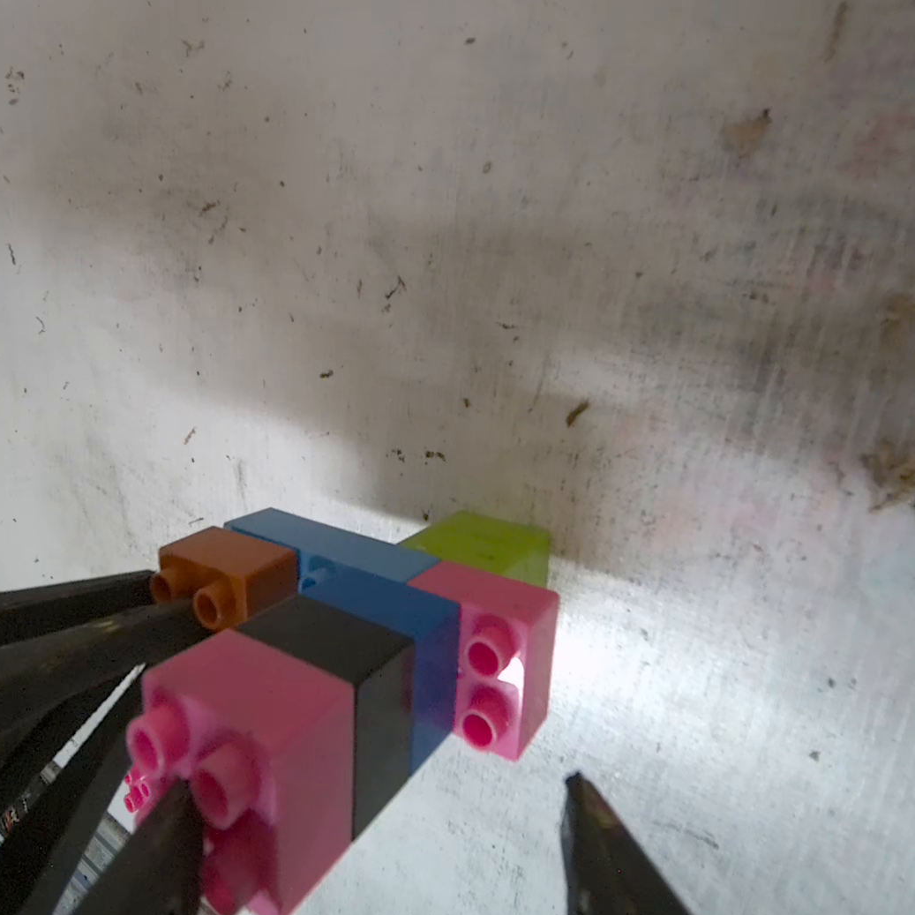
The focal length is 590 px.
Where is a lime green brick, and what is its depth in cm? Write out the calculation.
Position in the image: (486, 543)
Opposite edges: (429, 526), (548, 559)
Size in the image = √((548 - 429)² + (559 - 526)²) = 123 px
Actual size ≈ 3.6 cm
Depth = focal length · actual size / size in the image = 590 · 3.6 / 123 = 17.3 cm
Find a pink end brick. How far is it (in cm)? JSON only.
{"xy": [509, 613], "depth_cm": 13.3}
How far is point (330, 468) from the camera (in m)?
0.22
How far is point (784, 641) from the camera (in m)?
0.15
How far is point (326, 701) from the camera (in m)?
0.10
